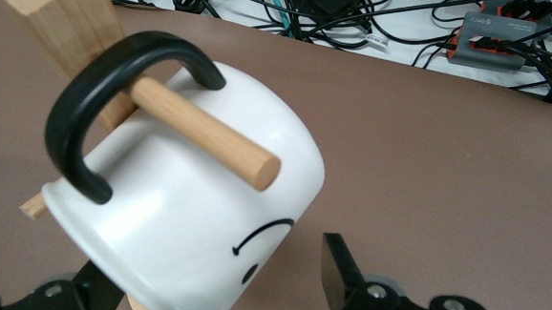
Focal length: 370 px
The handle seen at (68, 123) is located 9.3cm from the end effector's fingertips.
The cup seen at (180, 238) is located 4.6cm from the end effector's fingertips.
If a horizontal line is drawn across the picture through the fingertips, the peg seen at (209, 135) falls above it.
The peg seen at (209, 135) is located 8.9cm from the end effector's fingertips.
